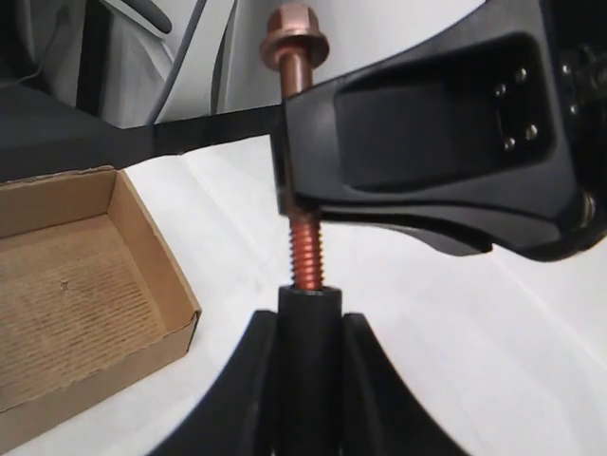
what depth is the spot at pixel 485,409 at
0.391 m
Is the spot at pixel 452,265 more in the foreground than the spot at pixel 54,276? True or false?
false
What is the depth value of the spot at pixel 52,111?
0.791 m
Give me the depth of the spot at pixel 434,427.
0.077 m
How far off is the spot at pixel 314,236 from whoever took this picture?
0.115 m
depth from camera for the spot at pixel 195,82
0.506 m
